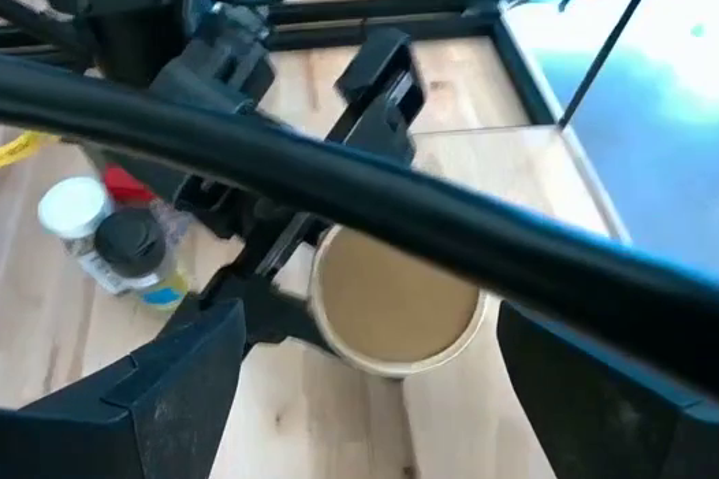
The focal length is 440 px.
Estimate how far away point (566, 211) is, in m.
0.369
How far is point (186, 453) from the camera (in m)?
0.074
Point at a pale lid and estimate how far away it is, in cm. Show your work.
Location: (75, 205)
Opposite edges: (51, 231), (99, 182)
Size in the image = sqrt((99 - 51)^2 + (231 - 182)^2) = 69 px
True size: about 4.5 cm
Distance from the camera = focal length * true size / size in the image = 440 * 4.5 / 69 = 28.7 cm
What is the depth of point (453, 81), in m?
0.517
